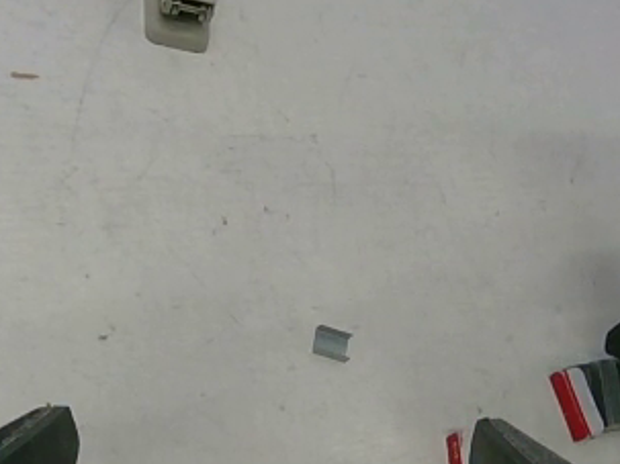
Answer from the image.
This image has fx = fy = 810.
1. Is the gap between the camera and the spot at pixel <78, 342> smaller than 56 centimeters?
yes
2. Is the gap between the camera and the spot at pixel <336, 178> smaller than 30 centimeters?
no
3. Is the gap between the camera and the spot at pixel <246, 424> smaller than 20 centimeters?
no
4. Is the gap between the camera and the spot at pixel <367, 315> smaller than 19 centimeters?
no
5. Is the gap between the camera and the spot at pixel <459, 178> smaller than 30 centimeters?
no
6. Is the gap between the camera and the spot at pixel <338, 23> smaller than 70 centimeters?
yes
